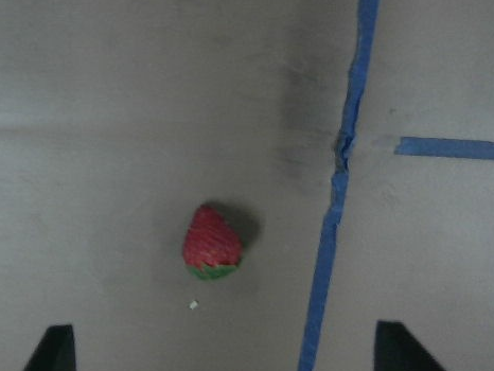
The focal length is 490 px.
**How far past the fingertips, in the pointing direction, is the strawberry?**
2.7 in

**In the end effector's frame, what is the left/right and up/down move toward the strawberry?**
left 0.0 in, up 0.4 in

